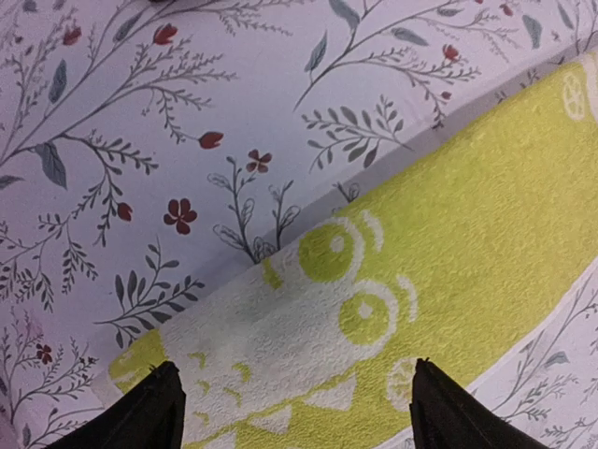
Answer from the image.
- measured depth of the point at (82, 363): 14.0 cm
- measured depth of the point at (182, 60): 15.0 cm
- measured depth of the point at (536, 373): 14.5 cm
